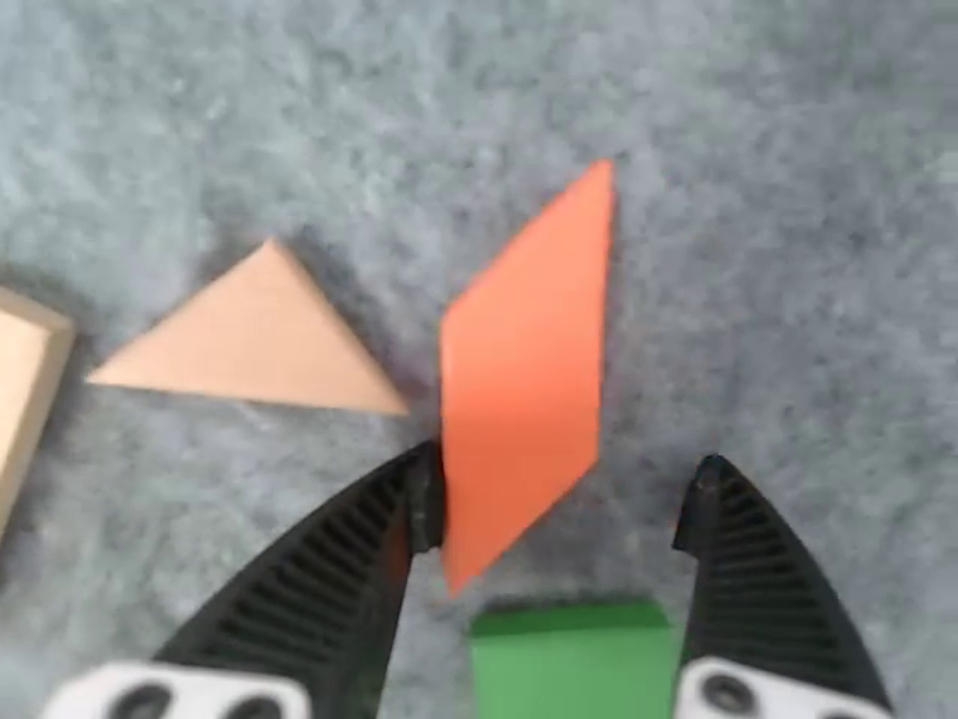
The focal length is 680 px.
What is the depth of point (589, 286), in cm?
10.6
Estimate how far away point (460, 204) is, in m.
0.110
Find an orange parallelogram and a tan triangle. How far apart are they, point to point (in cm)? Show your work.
Orange parallelogram: pixel (520, 336), depth ~ 10.8 cm
Tan triangle: pixel (261, 337), depth ~ 10.3 cm
Difference across the image ~ 4.0 cm
Depth difference = 10.8 - 10.3 = 0.5 cm
Distance = sqrt(difference across the image**2 + depth difference**2) = sqrt(4.0**2 + 0.5**2) = 4.0 cm
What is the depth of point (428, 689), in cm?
13.1
